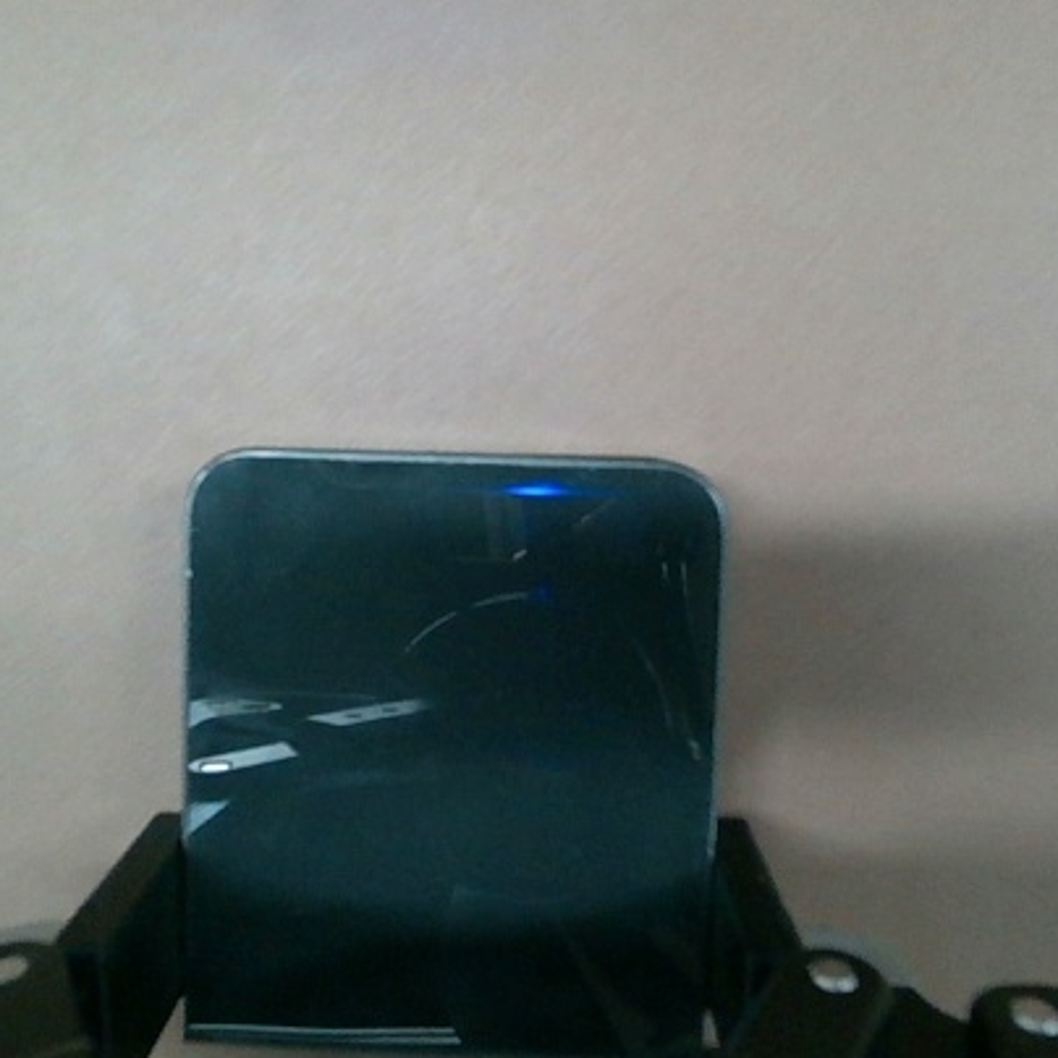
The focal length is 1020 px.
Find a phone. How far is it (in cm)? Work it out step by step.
Location: (451, 810)
Edges: (443, 1047), (457, 457)
Apparent size = sqrt((457 - 443)**2 + (1047 - 457)**2) = 590 px
Actual size ~ 8.0 cm
Depth = focal length * actual size / apparent size = 1020 * 8.0 / 590 = 13.8 cm
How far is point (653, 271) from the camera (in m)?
0.153
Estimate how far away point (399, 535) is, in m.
0.136
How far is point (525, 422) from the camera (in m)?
0.154
